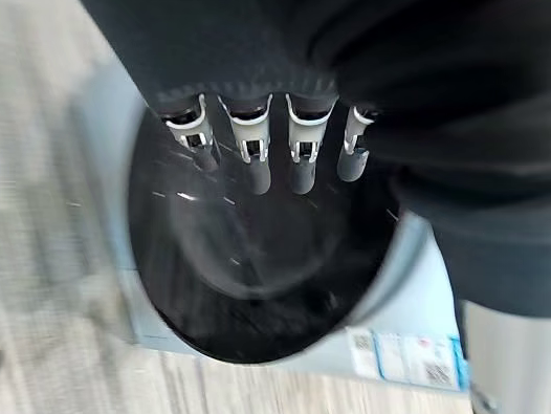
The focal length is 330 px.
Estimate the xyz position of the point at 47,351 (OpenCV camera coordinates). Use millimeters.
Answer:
(-382, 244, 551)

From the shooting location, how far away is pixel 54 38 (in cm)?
65.0

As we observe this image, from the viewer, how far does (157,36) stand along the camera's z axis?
74 mm

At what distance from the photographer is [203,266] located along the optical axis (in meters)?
0.484

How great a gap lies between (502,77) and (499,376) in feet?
0.282

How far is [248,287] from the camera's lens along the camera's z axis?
439 mm

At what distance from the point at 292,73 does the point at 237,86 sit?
1.6cm

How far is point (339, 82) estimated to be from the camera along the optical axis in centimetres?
7.3

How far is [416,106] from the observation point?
61mm

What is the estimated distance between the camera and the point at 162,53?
0.080 m

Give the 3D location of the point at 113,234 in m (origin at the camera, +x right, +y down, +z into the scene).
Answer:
(-0.287, 0.050, 0.596)

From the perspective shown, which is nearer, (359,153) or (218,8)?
(218,8)

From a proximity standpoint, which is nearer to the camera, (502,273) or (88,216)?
(502,273)

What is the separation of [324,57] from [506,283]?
0.064m

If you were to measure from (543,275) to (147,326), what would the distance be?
67.7 centimetres

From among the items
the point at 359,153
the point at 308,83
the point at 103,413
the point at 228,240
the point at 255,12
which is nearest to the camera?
the point at 255,12

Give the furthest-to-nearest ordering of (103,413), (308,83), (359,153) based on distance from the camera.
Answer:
1. (103,413)
2. (359,153)
3. (308,83)

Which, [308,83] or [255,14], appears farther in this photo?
[308,83]

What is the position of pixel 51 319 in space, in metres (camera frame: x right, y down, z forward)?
(-0.381, 0.193, 0.565)

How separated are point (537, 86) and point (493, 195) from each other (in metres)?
0.021

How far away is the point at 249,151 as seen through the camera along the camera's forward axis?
164mm

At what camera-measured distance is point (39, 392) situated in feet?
1.744
